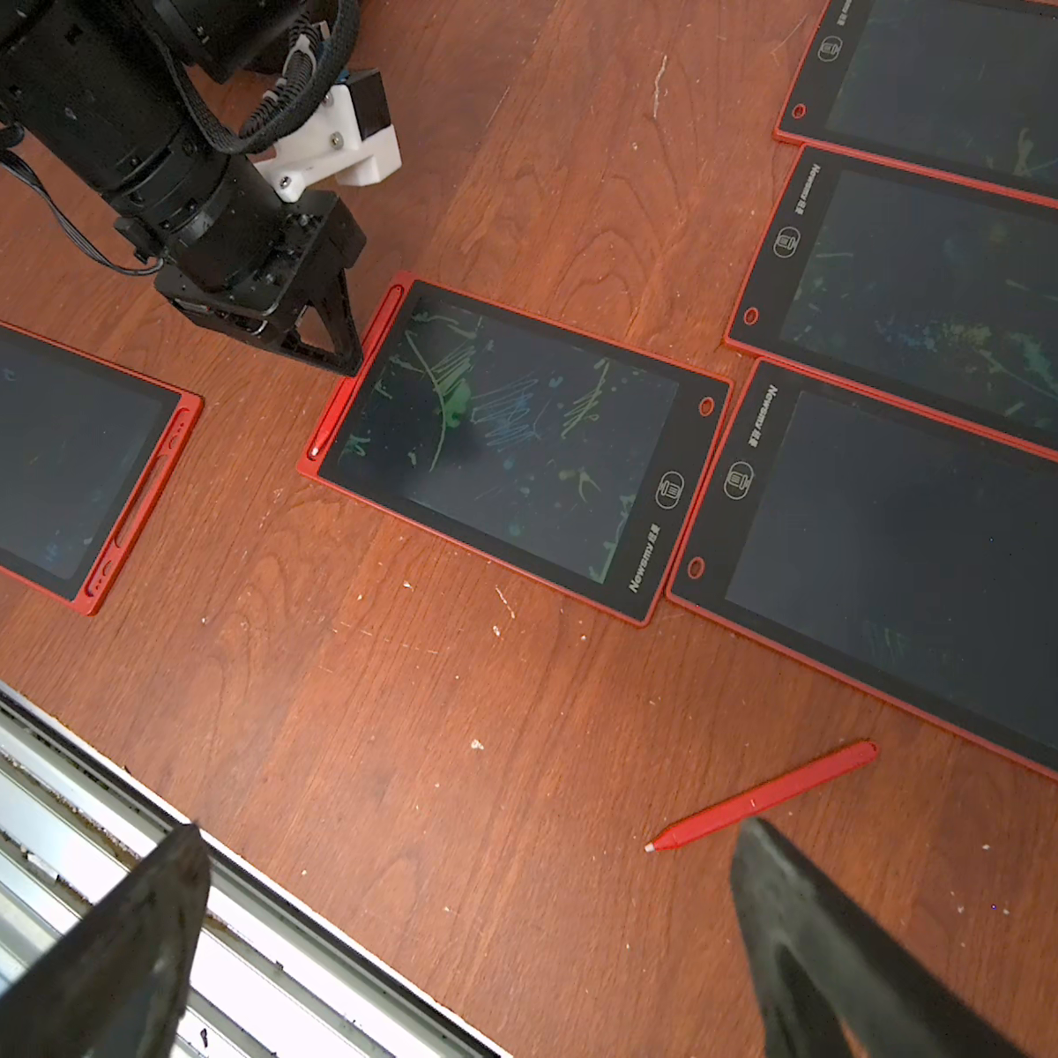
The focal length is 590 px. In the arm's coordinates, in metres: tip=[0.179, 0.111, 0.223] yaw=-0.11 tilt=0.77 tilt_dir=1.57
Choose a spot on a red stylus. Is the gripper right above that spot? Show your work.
Red stylus: pixel (776, 791)
Going straight down, the gripper lands at: (529, 768)
Gap right in the picture ~ 0.116 m
Gap up in the picture ~ -0.007 m
Picture right, in the arm's axes = (cos(yaw), sin(yaw)) = (cos(-0.11), sin(-0.11)) = (0.994, -0.110)
Picture up, in the arm's axes = (-sin(yaw), cos(yaw)) = (0.110, 0.994)
Move = gap right * picture right + gap up * picture up = 0.116 * (0.994, -0.110) + (-0.007) * (0.110, 0.994) = (0.115, -0.020) m
Target = tip + move = (0.179, 0.111) + (0.115, -0.020) = (0.294, 0.091) m
Length of the move = sqrt(0.115**2 + (-0.020)**2) = 0.117 m
Lined up (within 0.02 m)? 0.117 >= 0.02, so no
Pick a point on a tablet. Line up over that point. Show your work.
Tablet: pixel (523, 435)
Going straight down, the gripper lands at: (529, 768)
Gap right in the picture ~ -0.001 m
Gap up in the picture ~ 0.168 m
Picture right, in the arm's axes = (cos(yaw), sin(yaw)) = (cos(-0.11), sin(-0.11)) = (0.994, -0.110)
Picture up, in the arm's axes = (-sin(yaw), cos(yaw)) = (0.110, 0.994)
Move = gap right * picture right + gap up * picture up = -0.001 * (0.994, -0.110) + 0.168 * (0.110, 0.994) = (0.017, 0.167) m
Target = tip + move = (0.179, 0.111) + (0.017, 0.167) = (0.196, 0.278) m
Length of the move = sqrt(0.017**2 + 0.167**2) = 0.168 m
Already lined up (within 0.02 m)? 0.168 >= 0.02, so no
